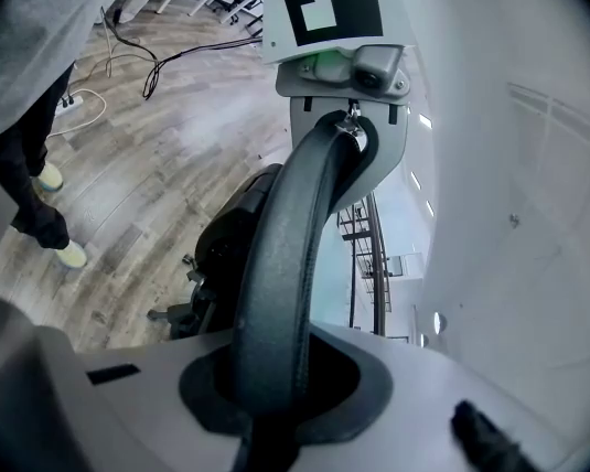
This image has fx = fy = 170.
How far back from the lens is the point at (165,116)? Use a full sentence.
The camera is separated from the point at (165,116) by 90.1 centimetres.

Can you tell how far the point at (164,192) is from the camera? Use a full sentence.
Measured from the camera, the point at (164,192) is 90.1 centimetres away.

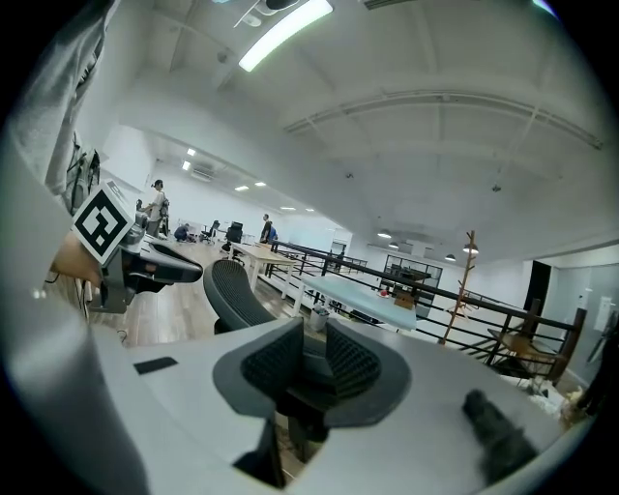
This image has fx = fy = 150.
How far back from the lens is the point at (368,121)? Use a full sentence.
The camera is separated from the point at (368,121) by 215.8 centimetres.

Can you tell how far the point at (320,221) is from the camera? Use a full sentence.
Measured from the camera, the point at (320,221) is 567.8 centimetres away.

